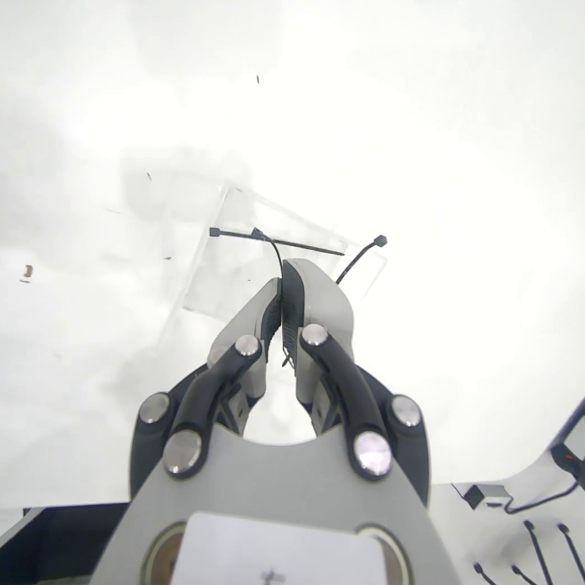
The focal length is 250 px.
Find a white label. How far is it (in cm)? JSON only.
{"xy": [224, 552], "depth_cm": 4.6}
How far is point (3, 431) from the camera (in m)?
0.17
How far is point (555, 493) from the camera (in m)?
1.76
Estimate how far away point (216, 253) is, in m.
0.16
